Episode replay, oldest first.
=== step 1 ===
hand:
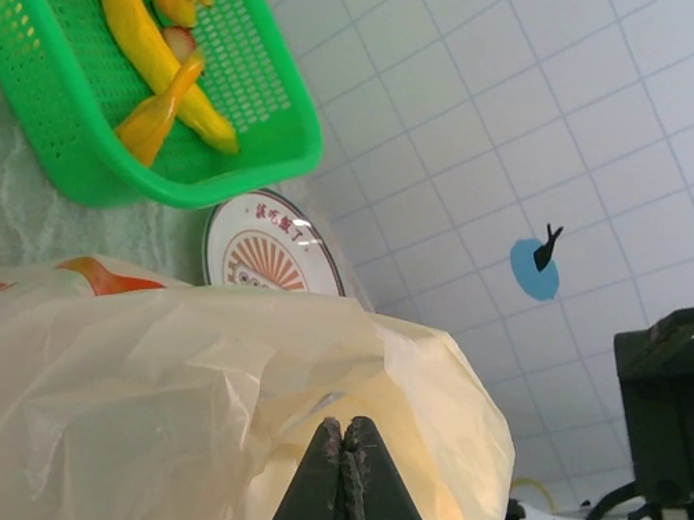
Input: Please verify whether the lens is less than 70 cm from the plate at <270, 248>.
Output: Yes
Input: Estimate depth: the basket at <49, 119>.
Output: It's roughly 32.8 cm from the lens.
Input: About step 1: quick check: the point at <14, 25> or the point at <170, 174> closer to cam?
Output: Should be the point at <14, 25>.
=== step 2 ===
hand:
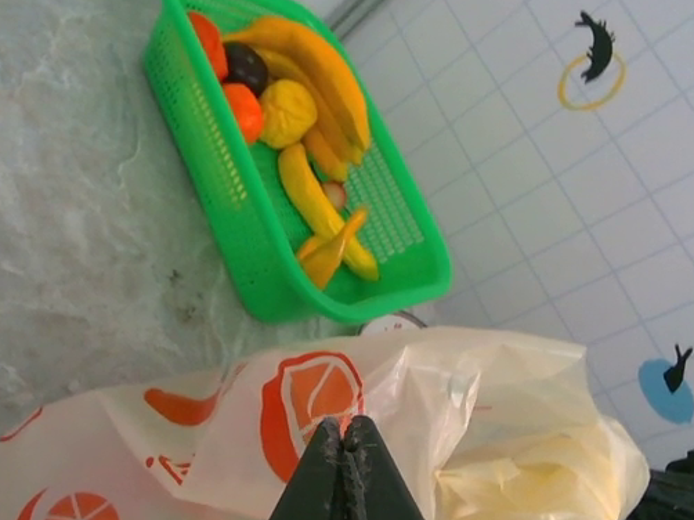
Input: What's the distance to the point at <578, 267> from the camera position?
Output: Somewhere near 70.6 cm.
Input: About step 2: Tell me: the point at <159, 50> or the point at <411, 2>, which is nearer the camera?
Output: That would be the point at <159, 50>.
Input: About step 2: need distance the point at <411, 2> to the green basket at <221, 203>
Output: Around 50.2 cm, point to point.
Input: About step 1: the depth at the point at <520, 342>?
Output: It's about 71.0 cm away.
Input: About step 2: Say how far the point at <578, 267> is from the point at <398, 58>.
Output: It's about 39.4 cm.
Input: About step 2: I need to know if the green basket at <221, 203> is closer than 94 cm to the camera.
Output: Yes
